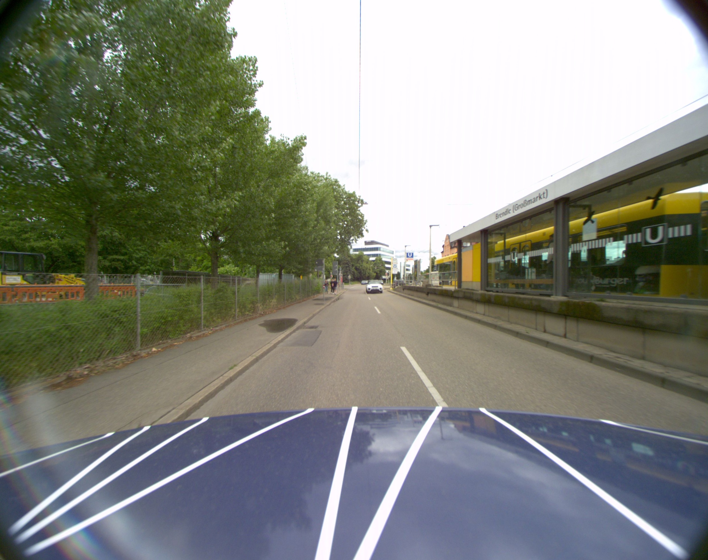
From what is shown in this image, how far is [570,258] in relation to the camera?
5.81m

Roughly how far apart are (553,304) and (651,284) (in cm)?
254

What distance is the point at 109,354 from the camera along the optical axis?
4.54 meters

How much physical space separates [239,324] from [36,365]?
532 centimetres

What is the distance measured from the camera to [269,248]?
39.8 feet

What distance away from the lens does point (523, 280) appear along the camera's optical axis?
827 centimetres

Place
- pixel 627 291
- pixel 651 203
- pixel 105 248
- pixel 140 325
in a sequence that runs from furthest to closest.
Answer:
pixel 105 248
pixel 627 291
pixel 651 203
pixel 140 325

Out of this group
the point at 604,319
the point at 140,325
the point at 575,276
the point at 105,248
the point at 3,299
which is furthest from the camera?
the point at 105,248

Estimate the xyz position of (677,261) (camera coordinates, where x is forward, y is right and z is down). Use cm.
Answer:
(577, 748, -49)

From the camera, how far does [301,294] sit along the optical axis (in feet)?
61.9

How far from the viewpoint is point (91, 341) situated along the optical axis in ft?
14.9

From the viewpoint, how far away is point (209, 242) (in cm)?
1091

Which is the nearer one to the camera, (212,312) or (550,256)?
(550,256)

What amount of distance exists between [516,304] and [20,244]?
41.8 m

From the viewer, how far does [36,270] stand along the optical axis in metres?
12.4

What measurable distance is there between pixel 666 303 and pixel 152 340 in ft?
40.0

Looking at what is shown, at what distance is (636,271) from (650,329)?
3853mm

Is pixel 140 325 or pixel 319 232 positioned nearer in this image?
pixel 140 325

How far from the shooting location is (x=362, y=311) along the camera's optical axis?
44.9 feet

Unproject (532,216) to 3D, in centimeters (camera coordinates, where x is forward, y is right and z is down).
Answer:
(674, 481, -180)

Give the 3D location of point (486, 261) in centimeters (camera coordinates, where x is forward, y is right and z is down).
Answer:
(921, 484, -80)

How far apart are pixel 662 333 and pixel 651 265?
12.4 feet

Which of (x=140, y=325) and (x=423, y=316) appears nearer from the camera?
(x=140, y=325)
